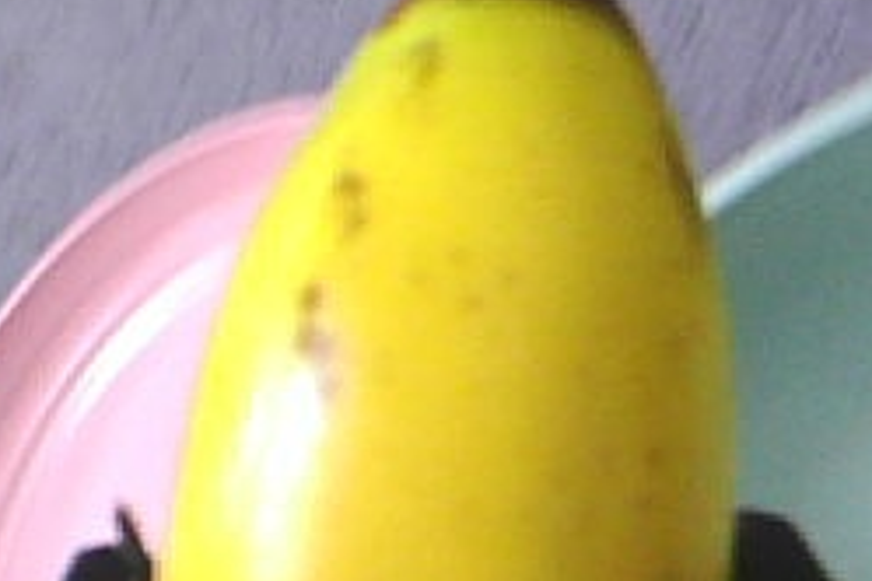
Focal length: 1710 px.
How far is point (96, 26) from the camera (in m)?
0.518
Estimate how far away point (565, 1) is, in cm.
10.3
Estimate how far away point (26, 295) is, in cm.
42.6
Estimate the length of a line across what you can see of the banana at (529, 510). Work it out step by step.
Physical size ≈ 3.1 cm
Edge pixels: (178, 490), (731, 522)
Size in pixels = √((731 − 178)² + (522 − 490)²) = 554 px
